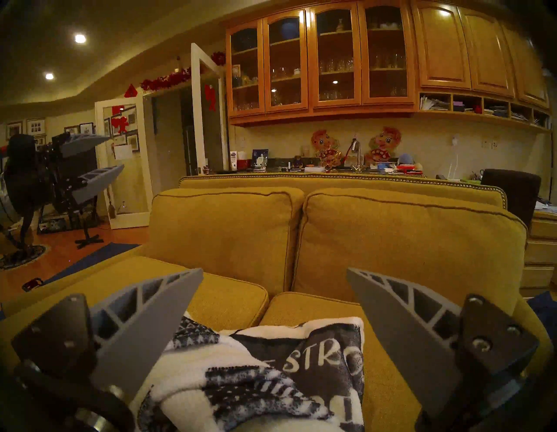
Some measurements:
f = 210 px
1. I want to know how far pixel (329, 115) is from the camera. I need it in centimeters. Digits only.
177.8
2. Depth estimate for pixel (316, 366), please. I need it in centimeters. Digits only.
21.6
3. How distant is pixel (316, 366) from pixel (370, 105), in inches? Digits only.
73.8
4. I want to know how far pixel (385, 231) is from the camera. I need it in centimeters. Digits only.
51.1
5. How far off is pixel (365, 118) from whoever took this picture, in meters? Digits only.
1.826
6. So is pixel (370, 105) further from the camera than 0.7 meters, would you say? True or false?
True
